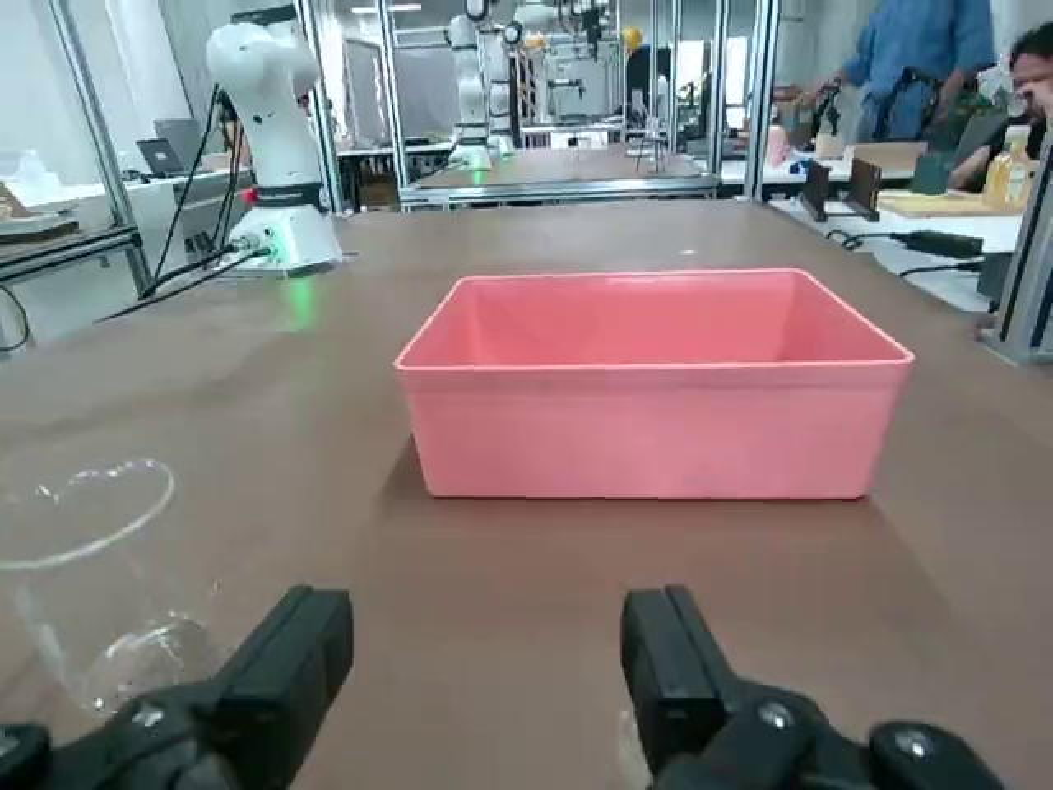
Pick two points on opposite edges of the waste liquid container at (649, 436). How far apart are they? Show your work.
Real size ≈ 30.3 cm
Edges: (402, 384), (902, 384)
Size in the image = 902 − 402 = 500 px
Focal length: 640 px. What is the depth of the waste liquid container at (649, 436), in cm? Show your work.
Distance = focal length × real size ÷ size in the image = 640 × 30.3 ÷ 500 = 38.8 cm
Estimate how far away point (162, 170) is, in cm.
381.5
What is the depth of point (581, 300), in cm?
61.2
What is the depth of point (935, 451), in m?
0.47
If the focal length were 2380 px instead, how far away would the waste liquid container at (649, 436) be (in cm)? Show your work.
Distance = focal length × real size ÷ size in the image = 2380 × 30.3 ÷ 500 = 144.2 cm
